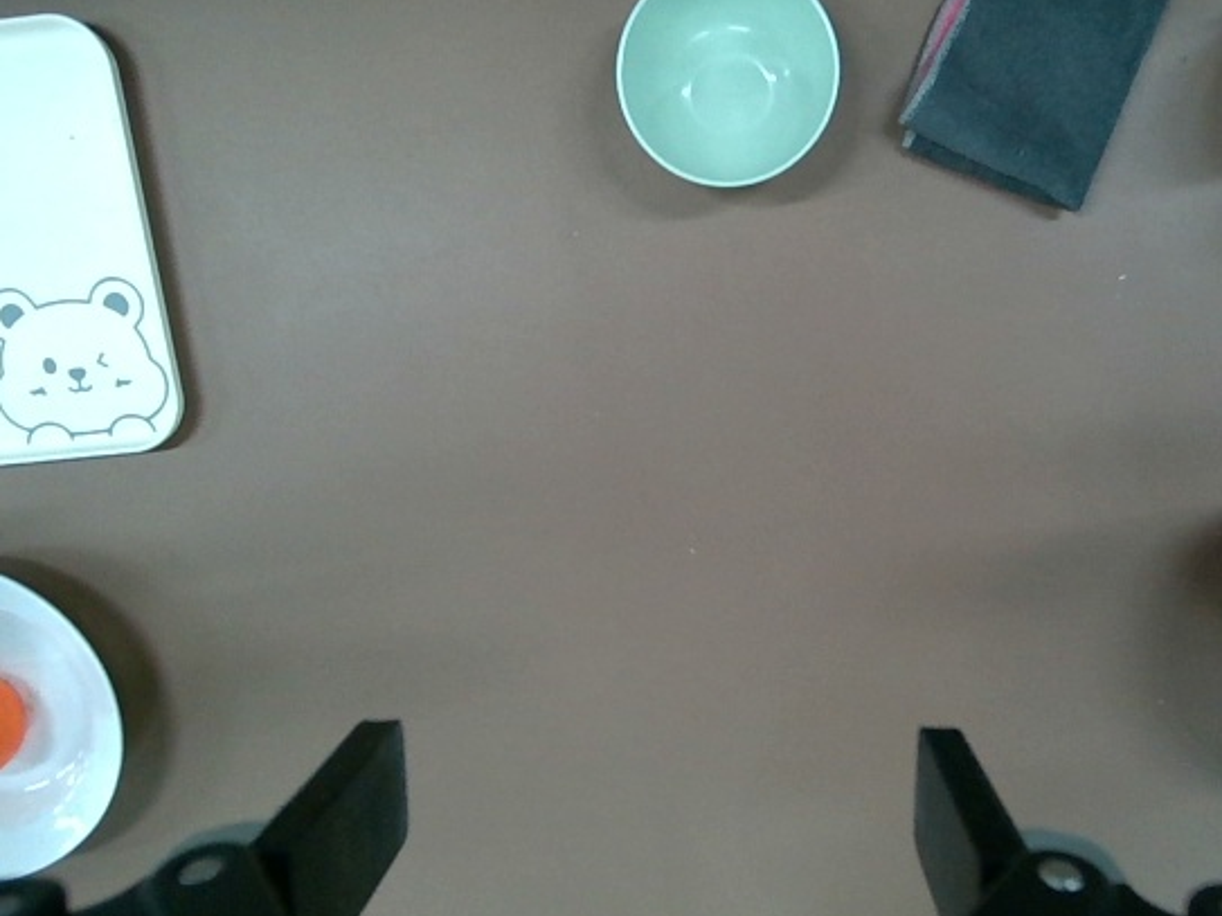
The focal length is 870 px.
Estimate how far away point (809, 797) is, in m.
0.586
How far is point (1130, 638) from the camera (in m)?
0.563
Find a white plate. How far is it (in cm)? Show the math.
Location: (57, 786)
Opposite edges: (61, 615), (61, 856)
Size in pixels = 856 - 615 = 241 px
True size: about 16.3 cm
Distance from the camera = focal length * true size / size in pixels = 870 * 16.3 / 241 = 58.8 cm
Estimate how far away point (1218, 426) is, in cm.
54.1
